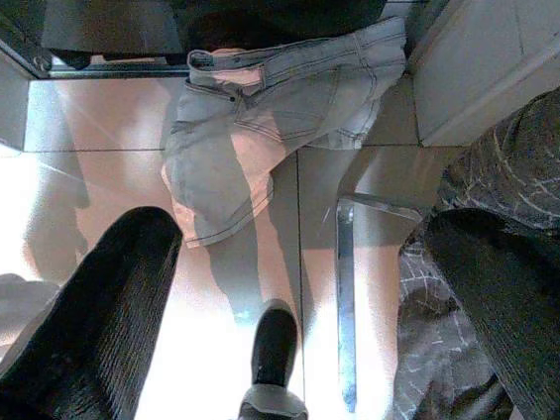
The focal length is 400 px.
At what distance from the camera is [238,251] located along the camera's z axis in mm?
652

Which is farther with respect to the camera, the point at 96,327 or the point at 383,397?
the point at 383,397

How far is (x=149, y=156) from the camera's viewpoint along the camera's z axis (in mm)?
650

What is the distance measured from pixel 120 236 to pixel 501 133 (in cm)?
20.3

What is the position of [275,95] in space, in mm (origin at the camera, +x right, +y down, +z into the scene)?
(-8, -172, 594)

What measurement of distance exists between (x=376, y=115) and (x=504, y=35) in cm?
23.7

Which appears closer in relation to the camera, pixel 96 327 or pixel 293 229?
pixel 96 327

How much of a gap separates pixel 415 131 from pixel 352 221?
186 mm

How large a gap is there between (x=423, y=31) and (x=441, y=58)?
0.062m

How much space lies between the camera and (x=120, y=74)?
674mm

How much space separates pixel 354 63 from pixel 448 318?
1.612 feet

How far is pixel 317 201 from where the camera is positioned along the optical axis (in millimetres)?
658

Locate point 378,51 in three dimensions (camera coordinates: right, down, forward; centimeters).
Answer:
(15.8, -25.7, 63.9)

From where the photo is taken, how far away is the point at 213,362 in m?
0.641

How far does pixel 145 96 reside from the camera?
2.174 feet

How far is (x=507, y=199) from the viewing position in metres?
0.210

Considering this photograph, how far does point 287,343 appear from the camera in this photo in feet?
2.044

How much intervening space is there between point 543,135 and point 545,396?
0.149 metres

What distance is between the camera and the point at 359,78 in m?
0.587

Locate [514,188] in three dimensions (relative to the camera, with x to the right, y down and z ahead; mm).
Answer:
(118, -11, 201)

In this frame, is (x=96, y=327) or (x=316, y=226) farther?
(x=316, y=226)
